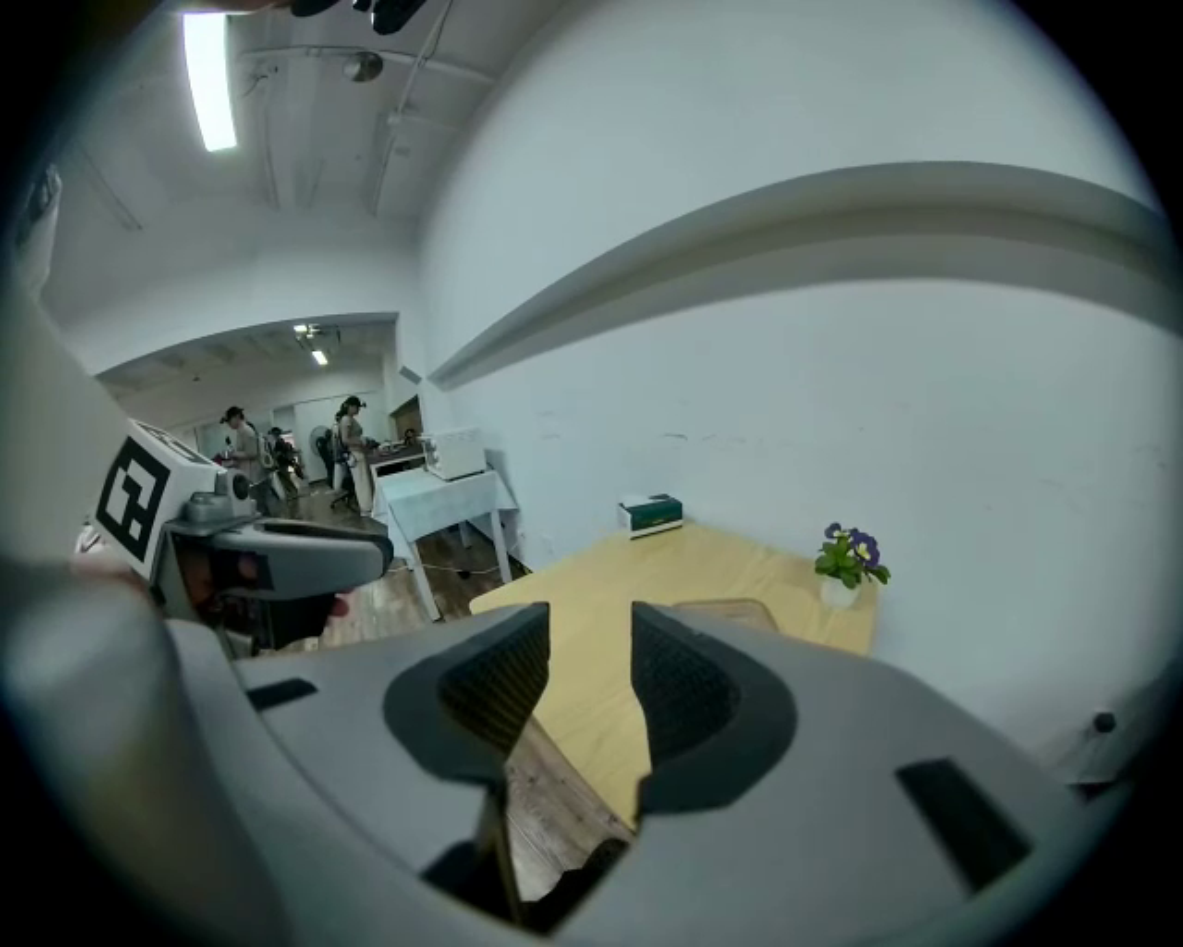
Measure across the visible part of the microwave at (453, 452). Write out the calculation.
Physical size ≈ 25.5 cm
Opposite edges: (451, 429), (457, 477)
Size in the image = √((457 - 451)² + (477 - 429)²) = 48 px
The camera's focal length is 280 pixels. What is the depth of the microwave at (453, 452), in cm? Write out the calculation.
Depth = focal length · physical size / size in the image = 280 · 25.5 / 48 = 148.8 cm
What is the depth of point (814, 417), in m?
0.497
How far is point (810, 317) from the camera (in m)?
0.451
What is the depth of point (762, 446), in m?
0.595
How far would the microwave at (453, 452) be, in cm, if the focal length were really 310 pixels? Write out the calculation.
Depth = focal length · physical size / size in the image = 310 · 25.5 / 48 = 164.7 cm
